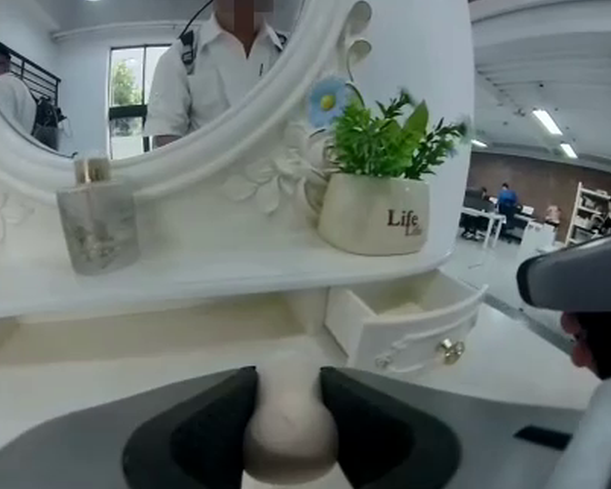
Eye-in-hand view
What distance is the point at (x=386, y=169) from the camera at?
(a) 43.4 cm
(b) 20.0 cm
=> (b) 20.0 cm
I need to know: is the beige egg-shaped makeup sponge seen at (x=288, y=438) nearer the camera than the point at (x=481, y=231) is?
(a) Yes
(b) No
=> (a) Yes
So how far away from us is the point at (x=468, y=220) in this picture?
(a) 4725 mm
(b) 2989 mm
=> (a) 4725 mm
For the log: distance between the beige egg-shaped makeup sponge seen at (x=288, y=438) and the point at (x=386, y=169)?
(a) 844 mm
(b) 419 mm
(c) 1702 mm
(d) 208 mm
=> (d) 208 mm
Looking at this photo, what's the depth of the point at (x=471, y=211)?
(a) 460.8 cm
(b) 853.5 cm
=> (a) 460.8 cm
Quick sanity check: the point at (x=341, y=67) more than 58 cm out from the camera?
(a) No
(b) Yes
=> (a) No
